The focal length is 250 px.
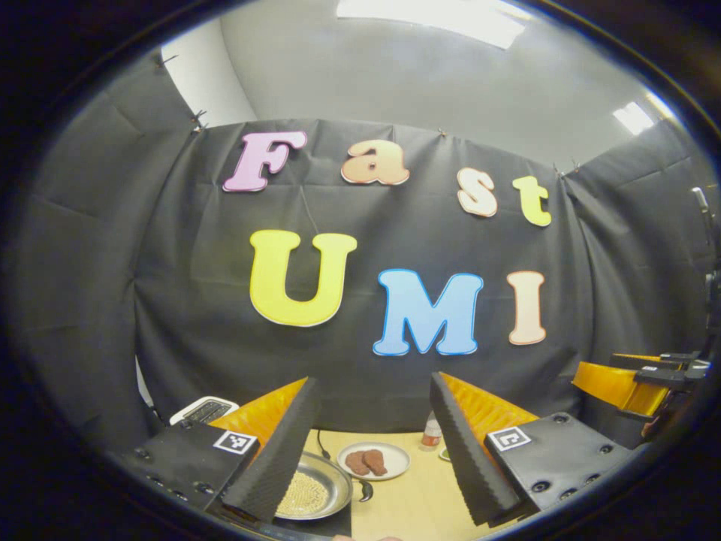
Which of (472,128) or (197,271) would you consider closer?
(197,271)

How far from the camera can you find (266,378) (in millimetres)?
688

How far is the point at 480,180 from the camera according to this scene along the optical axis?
0.897 metres

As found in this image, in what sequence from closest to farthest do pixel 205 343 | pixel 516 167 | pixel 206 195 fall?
pixel 205 343
pixel 206 195
pixel 516 167

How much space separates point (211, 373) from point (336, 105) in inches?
92.68

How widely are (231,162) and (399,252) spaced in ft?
2.776

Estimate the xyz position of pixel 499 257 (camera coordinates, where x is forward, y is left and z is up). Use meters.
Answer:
(0.796, -0.521, 0.058)

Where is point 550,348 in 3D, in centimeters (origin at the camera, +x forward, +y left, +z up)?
(68.1, -75.2, -35.0)

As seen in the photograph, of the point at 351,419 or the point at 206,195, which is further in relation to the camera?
the point at 206,195

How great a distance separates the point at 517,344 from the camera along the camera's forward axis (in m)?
0.706

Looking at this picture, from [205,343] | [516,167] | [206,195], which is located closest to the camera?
[205,343]

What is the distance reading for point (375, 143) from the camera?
948 millimetres

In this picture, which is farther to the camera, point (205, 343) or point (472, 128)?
point (472, 128)

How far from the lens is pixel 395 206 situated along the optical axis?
0.837 metres

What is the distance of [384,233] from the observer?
2.656 ft

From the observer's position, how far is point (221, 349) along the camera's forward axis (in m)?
0.688

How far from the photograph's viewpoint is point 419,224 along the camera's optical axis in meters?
0.822

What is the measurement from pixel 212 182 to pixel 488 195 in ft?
3.853

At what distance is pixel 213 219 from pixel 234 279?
0.952 feet

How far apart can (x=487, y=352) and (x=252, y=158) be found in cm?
129.5

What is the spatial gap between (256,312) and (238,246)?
0.267 metres

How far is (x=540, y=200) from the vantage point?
0.877 metres

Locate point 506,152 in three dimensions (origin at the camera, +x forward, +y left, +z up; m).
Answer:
(0.971, -0.782, 0.732)
